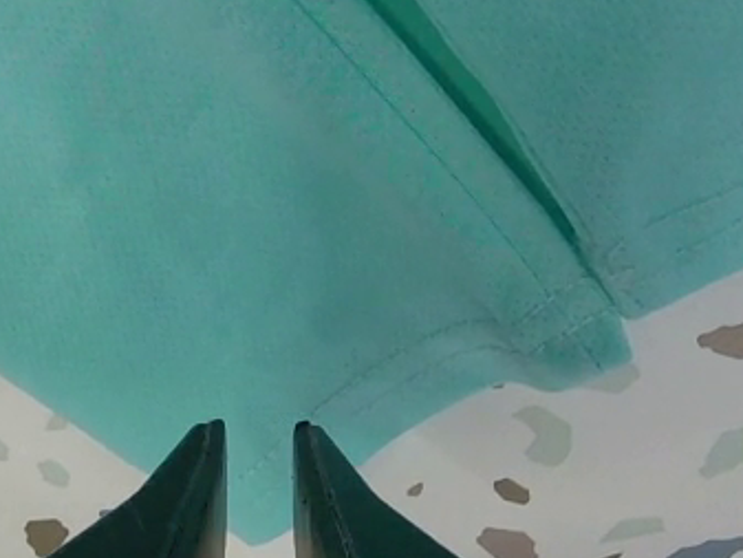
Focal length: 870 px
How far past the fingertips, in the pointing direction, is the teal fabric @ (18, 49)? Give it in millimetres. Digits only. 39
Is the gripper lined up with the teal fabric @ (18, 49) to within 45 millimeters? No
